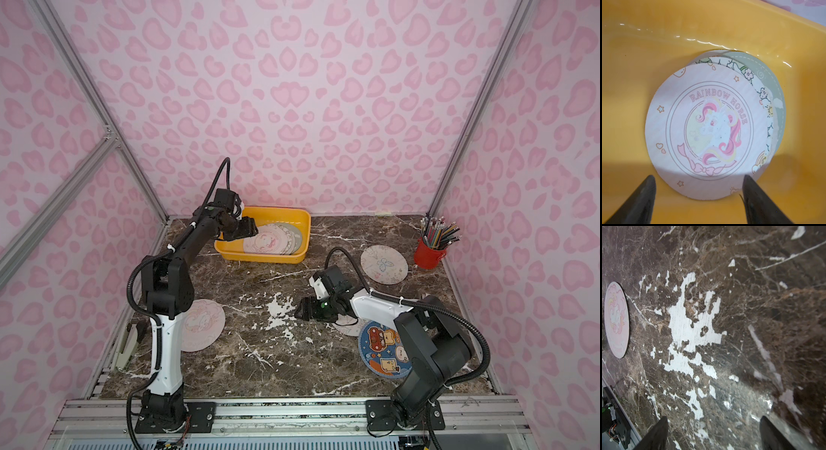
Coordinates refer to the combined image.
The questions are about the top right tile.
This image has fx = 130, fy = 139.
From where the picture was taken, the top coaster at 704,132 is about 17.4 cm away.
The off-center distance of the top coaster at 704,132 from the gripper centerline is 0.7 cm right.
